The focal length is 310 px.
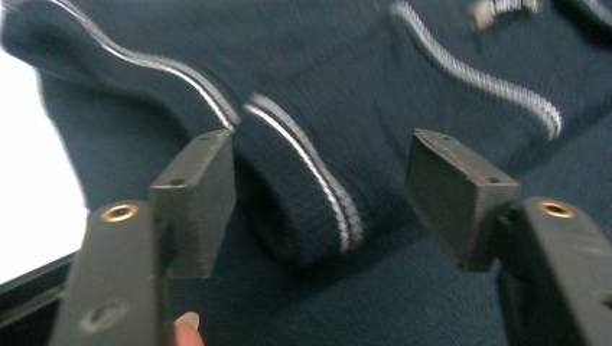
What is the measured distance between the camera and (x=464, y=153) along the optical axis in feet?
0.309

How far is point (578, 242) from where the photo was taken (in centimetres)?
6.4

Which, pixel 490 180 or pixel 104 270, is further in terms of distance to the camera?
pixel 490 180

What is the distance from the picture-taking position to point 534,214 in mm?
71

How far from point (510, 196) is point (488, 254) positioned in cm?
1.6

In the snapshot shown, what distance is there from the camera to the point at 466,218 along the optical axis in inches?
3.22

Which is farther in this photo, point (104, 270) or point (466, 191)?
point (466, 191)

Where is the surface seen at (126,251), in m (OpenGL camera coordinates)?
(-0.036, -0.016, -0.062)

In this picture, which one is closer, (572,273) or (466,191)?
(572,273)

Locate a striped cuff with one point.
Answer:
(303, 195)

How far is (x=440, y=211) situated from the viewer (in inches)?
3.67

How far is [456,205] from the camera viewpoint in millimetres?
86

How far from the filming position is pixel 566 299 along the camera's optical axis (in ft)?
0.174

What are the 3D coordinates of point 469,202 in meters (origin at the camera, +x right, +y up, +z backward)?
(0.043, -0.008, -0.080)

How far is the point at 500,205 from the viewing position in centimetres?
7.8

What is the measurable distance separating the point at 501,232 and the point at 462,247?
1.0cm

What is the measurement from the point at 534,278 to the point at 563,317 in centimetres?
1.1

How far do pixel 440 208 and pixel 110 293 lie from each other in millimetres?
85
